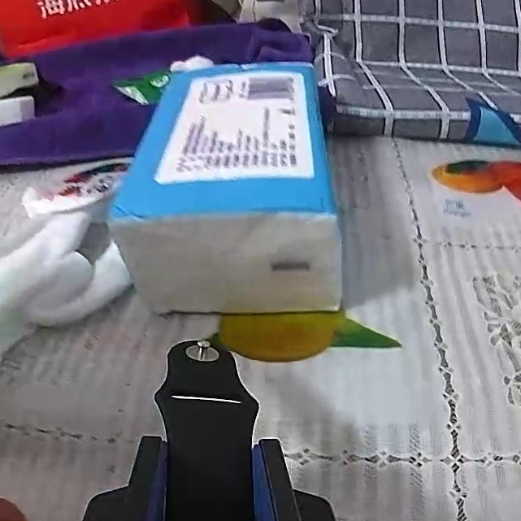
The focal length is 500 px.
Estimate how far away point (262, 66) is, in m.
0.270
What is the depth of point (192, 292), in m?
0.214
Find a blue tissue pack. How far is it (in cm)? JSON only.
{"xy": [224, 206], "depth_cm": 18.2}
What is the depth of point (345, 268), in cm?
23.0
